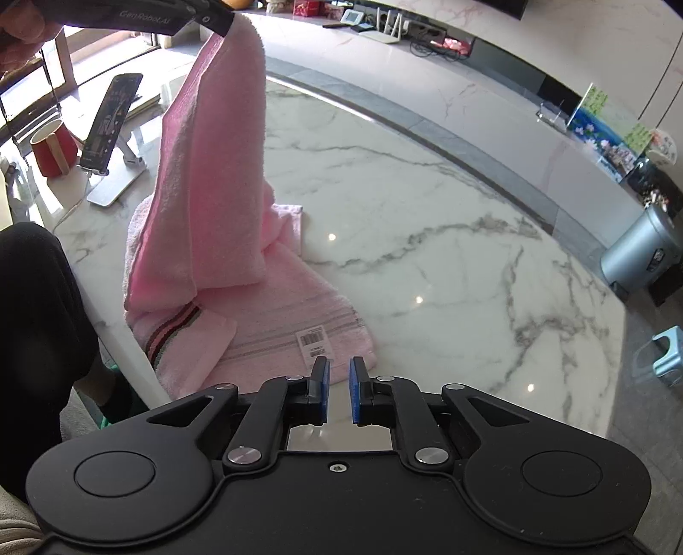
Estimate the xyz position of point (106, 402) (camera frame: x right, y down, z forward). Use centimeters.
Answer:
(-42.6, 20.9, 44.0)

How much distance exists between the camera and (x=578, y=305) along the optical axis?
0.409 m

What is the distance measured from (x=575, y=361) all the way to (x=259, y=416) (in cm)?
45.9

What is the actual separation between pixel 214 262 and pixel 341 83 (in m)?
1.633

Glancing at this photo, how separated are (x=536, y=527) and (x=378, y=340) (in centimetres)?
30.6

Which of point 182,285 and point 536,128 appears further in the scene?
point 536,128

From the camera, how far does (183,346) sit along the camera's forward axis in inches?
10.77

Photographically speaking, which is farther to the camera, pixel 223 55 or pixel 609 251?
pixel 609 251

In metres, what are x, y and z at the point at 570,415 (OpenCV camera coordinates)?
(0.300, 0.166, 0.312)

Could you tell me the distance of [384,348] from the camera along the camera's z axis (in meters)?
0.334

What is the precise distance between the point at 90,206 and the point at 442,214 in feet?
1.817

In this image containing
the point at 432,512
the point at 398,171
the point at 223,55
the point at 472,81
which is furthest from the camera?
the point at 472,81

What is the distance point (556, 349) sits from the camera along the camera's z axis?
0.361 m

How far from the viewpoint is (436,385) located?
31.9 cm

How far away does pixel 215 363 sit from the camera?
0.283m

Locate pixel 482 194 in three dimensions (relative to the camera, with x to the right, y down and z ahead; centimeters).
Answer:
(24.8, -16.3, 50.0)

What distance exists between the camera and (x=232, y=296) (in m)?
0.332

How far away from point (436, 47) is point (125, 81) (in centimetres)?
157.7

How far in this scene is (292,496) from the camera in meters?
0.046

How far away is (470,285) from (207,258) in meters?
0.315

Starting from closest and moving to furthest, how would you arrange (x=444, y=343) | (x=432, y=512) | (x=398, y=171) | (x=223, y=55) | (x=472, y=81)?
(x=432, y=512) → (x=223, y=55) → (x=444, y=343) → (x=398, y=171) → (x=472, y=81)

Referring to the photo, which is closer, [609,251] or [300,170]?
[300,170]

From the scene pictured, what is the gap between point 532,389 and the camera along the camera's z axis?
32.8 centimetres
